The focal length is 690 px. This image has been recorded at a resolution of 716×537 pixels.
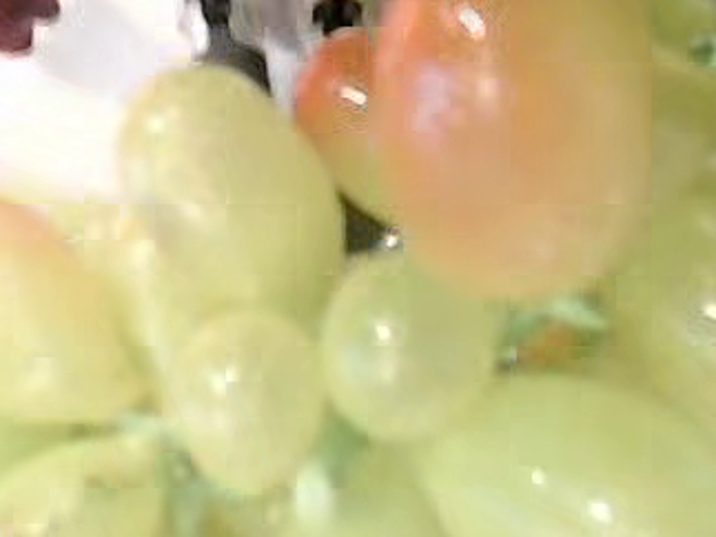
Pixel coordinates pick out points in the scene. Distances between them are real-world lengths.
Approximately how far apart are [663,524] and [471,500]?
23mm

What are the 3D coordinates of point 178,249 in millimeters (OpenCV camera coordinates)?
(-24, -3, 92)

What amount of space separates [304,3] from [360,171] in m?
0.067

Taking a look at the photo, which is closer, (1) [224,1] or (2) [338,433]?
(2) [338,433]

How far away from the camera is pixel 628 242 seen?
0.273ft

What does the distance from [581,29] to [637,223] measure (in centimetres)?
2.4

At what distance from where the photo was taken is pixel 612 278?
0.098m

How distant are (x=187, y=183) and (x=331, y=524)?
0.155 feet

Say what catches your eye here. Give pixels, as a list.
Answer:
- grapes (335, 371)

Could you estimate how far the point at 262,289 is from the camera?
98 millimetres

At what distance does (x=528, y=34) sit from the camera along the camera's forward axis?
0.225 feet

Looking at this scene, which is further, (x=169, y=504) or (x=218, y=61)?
(x=218, y=61)

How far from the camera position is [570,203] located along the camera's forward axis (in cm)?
7.4

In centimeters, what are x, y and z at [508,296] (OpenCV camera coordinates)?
(2.0, 0.4, 9.1)

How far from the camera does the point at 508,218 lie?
75 millimetres

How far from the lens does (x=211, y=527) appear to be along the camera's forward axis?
0.103 m

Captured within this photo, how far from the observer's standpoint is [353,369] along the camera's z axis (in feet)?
0.297
